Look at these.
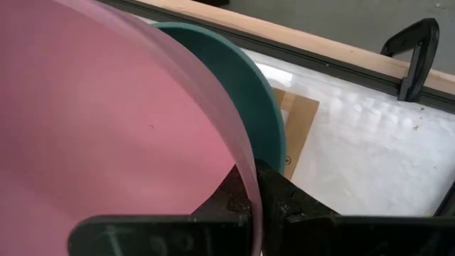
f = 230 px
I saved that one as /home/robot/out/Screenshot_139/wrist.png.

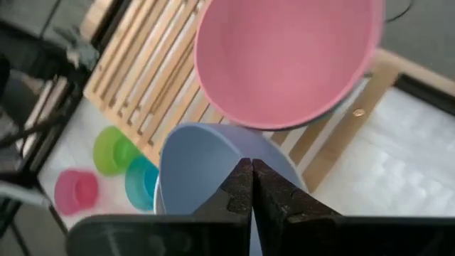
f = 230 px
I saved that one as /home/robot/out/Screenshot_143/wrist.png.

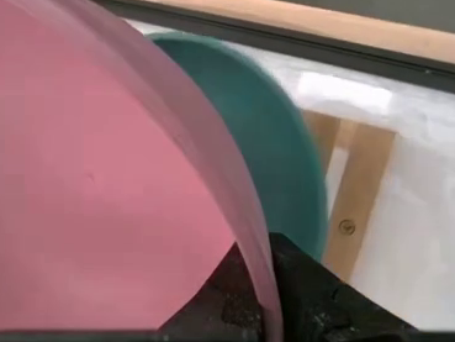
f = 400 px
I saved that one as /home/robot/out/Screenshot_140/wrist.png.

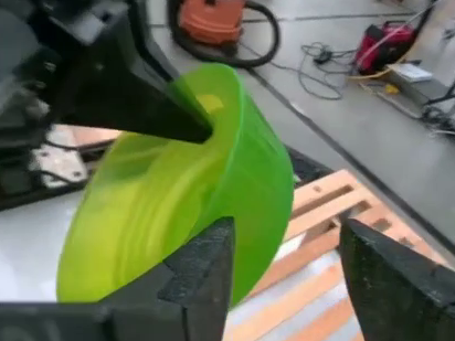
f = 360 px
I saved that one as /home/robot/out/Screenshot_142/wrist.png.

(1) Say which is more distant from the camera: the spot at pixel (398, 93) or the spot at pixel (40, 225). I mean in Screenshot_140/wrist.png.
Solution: spot at pixel (398, 93)
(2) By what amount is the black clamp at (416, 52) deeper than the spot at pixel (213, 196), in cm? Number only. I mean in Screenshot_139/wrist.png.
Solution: 20.5
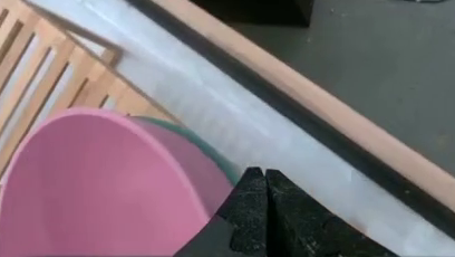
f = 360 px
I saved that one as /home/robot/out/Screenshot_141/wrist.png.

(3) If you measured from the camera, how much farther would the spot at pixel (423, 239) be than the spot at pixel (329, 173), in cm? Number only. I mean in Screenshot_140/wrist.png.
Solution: 14.3
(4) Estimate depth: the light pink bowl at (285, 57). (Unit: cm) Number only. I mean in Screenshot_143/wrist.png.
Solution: 22.4
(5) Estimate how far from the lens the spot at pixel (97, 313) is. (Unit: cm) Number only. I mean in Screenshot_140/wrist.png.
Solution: 13.5
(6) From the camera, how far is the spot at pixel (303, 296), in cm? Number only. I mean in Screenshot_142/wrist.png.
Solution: 28.0
